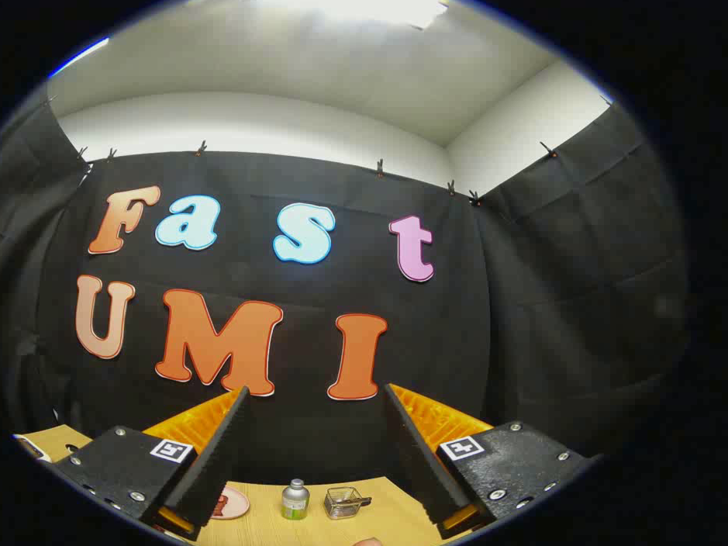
> Please tell me whether point (228, 103) or point (429, 209) is farther from the camera.
Point (228, 103)
> How far does point (139, 426) lie from the point of view of this shot? [centimeters]
About 41.1 cm
> Which has the larger distance to the camera, point (198, 140) or point (177, 273)?
Point (198, 140)
> Is point (288, 288) less than 44 cm out from the lens? True or false?
False
> Report the depth value at point (350, 259). [centimeters]
About 83.4 cm
> Point (198, 140) is how far from point (288, 288)? [centimeters]
About 134.5 cm
> If I drew a straight line from point (429, 209) to point (350, 259), how long would it be? [centimeters]
About 49.0 cm
